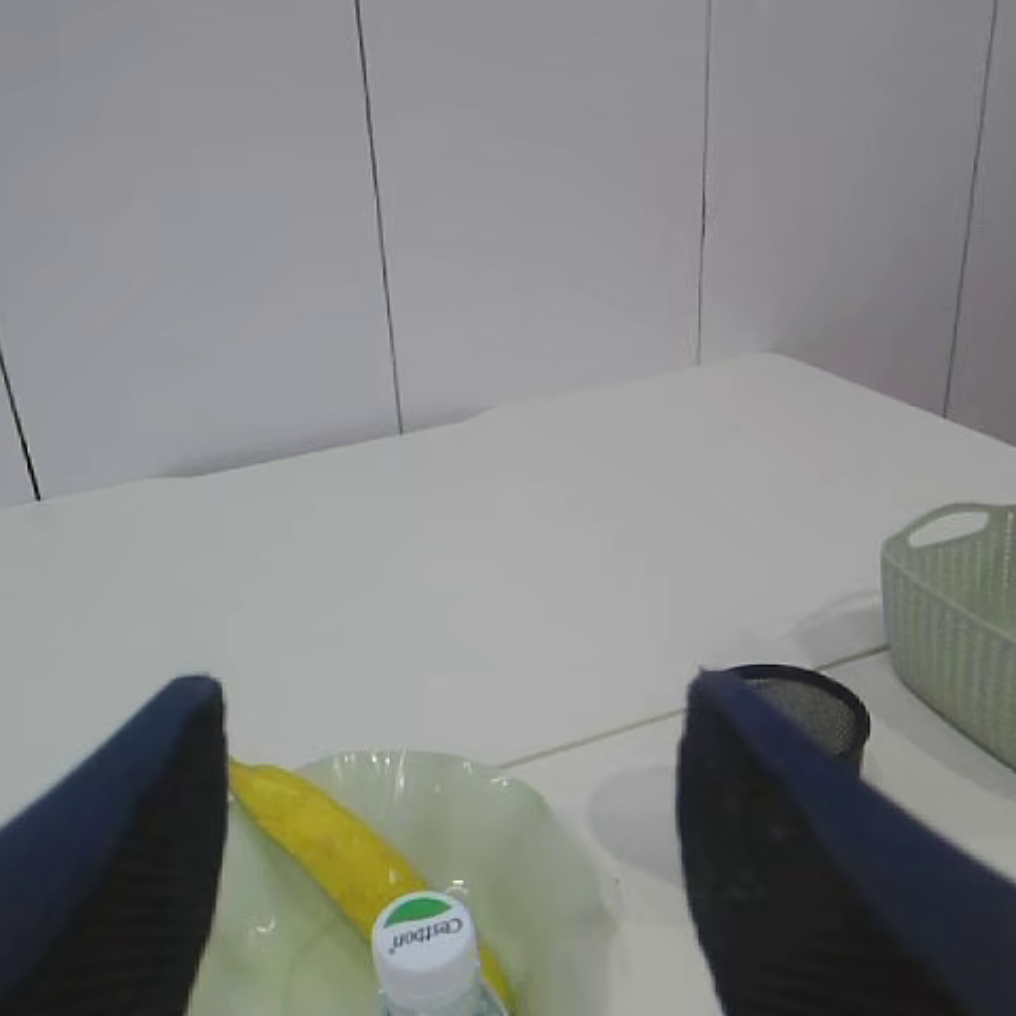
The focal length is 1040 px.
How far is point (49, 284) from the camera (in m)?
1.003
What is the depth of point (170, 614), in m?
0.846
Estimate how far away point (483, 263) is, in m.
1.139
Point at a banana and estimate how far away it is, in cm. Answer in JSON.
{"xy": [335, 837], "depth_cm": 54.0}
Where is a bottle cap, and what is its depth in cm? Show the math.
Location: (424, 940)
Opposite edges: (376, 958), (474, 943)
Span in pixels = √((474 - 376)² + (958 - 943)²) = 99 px
True span ≈ 3.0 cm
Depth = focal length × true span / span in pixels = 1040 × 3.0 / 99 = 31.5 cm
